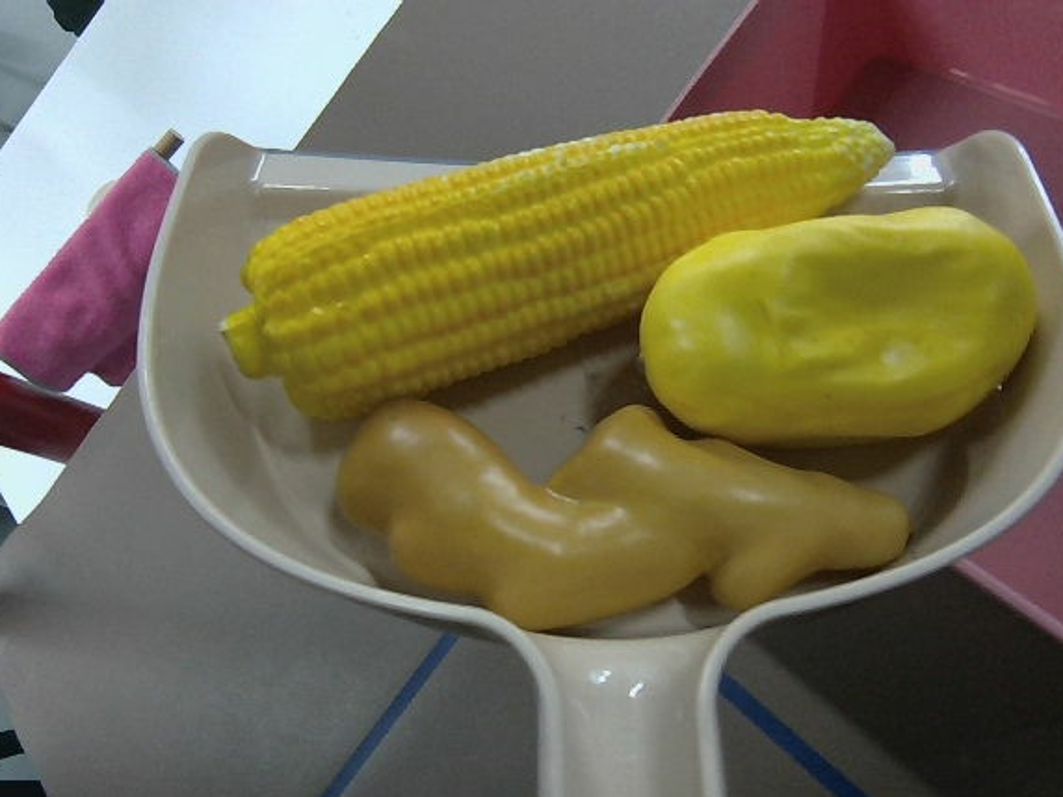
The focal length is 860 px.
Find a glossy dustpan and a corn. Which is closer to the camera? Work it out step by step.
Glossy dustpan: pixel (630, 784), depth: about 13.9 cm
Corn: pixel (411, 288), depth: about 19.9 cm
Depths: 13.9 < 19.9
Closer to the camera: glossy dustpan
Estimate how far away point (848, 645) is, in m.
0.410
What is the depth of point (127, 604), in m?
0.646
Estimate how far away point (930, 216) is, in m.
0.193
